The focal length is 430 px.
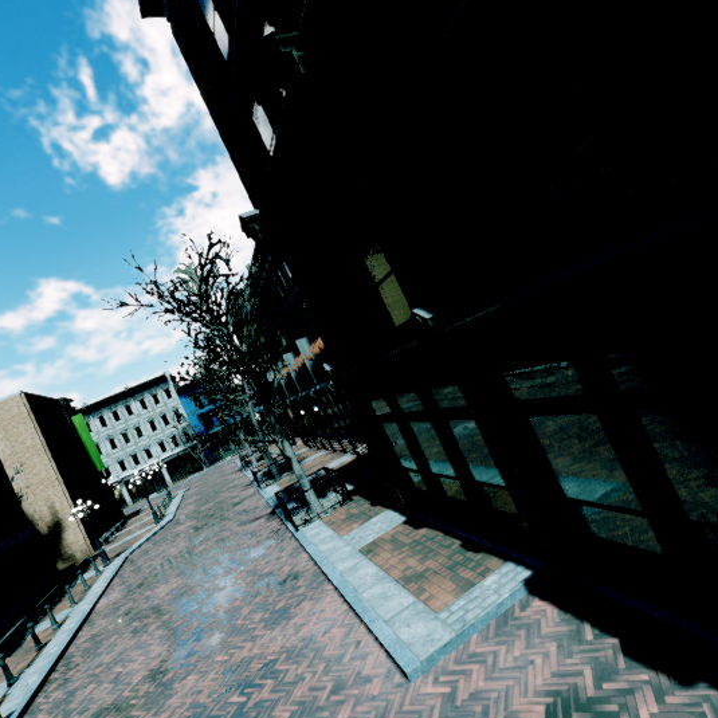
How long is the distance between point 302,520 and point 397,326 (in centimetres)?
813

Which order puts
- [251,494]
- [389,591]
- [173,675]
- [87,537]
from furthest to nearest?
[87,537] → [251,494] → [173,675] → [389,591]

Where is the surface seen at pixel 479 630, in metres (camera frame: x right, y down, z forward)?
(1.67, 3.79, 6.07)

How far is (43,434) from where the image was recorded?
92.0 ft

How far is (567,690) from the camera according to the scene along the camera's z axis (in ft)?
15.4

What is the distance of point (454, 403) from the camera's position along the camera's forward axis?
7.09 meters

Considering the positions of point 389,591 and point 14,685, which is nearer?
point 389,591

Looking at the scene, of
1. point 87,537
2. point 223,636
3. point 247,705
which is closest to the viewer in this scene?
point 247,705

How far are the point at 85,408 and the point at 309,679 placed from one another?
55010 millimetres

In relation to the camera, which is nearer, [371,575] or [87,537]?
[371,575]

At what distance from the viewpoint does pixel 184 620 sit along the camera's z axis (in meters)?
10.7

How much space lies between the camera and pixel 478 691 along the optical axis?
511 cm

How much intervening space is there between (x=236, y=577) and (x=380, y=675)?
7.41 m

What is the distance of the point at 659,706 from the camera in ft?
13.6

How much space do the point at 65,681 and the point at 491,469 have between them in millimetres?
11881

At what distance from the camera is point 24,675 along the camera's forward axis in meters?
11.4

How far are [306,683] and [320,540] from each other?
522 cm

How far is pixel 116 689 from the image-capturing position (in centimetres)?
882

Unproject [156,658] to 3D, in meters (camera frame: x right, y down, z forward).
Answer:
(-4.58, 6.76, 9.41)

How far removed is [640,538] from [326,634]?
17.5ft

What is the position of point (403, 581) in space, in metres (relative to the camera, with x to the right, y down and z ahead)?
(0.79, 4.09, 7.90)

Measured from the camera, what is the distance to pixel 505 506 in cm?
718
